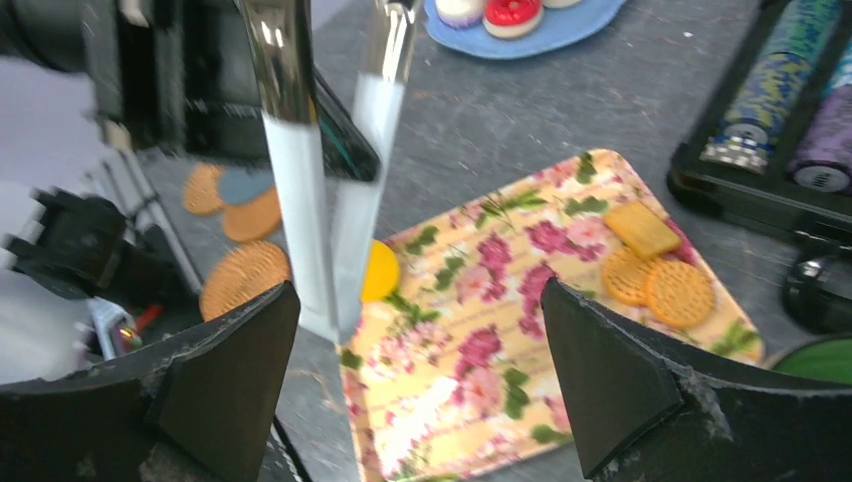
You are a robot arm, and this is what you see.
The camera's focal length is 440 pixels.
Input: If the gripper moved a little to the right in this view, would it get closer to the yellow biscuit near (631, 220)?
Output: Yes
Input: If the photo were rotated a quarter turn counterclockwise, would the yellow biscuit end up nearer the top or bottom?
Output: Top
